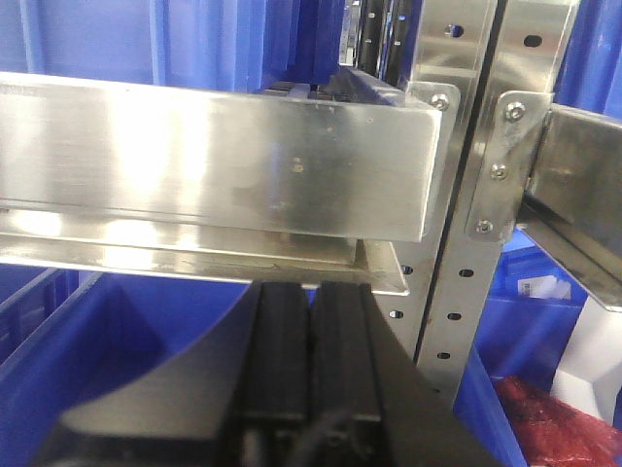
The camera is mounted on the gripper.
Q1. Out of the spot at pixel x=108, y=305 and the spot at pixel x=548, y=37, which is closer in?
A1. In this photo, of the spot at pixel x=108, y=305 and the spot at pixel x=548, y=37, the one closer to the camera is the spot at pixel x=548, y=37.

Q2. Calculate the distance from the spot at pixel x=548, y=37 to the spot at pixel x=108, y=305.
A2. A straight line from the spot at pixel x=548, y=37 to the spot at pixel x=108, y=305 would be 85.6 centimetres long.

Q3. What's the distance from my viewpoint to the spot at pixel x=28, y=434?
A3. In this image, the depth of the spot at pixel x=28, y=434 is roughly 59.9 centimetres.

Q4. does the spot at pixel x=578, y=99 exceed 100 centimetres in distance from the camera
A4. No.

